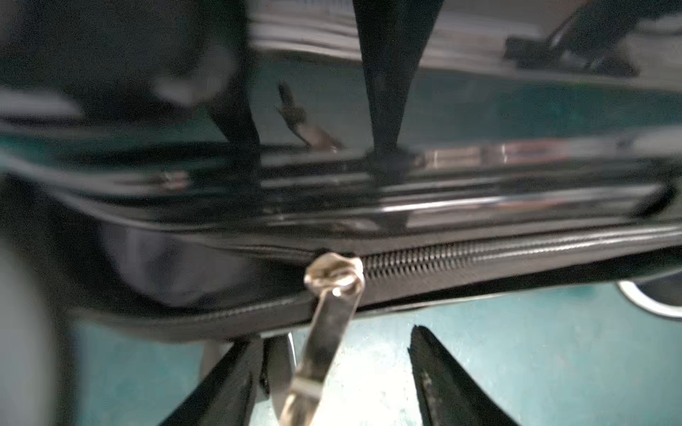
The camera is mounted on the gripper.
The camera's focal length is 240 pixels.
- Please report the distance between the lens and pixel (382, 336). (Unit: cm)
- 18.9 cm.
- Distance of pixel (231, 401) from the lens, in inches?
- 2.8 in.
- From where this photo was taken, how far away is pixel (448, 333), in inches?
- 7.7 in.
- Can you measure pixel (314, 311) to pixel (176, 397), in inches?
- 6.0 in.
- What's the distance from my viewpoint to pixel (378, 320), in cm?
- 19.2 cm.
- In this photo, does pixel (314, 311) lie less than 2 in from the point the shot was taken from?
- Nope.
